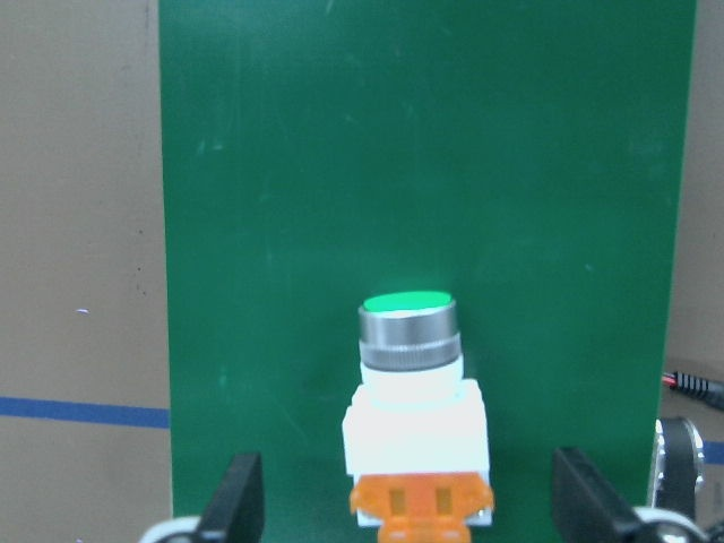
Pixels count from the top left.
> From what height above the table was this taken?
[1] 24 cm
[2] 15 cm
[2]
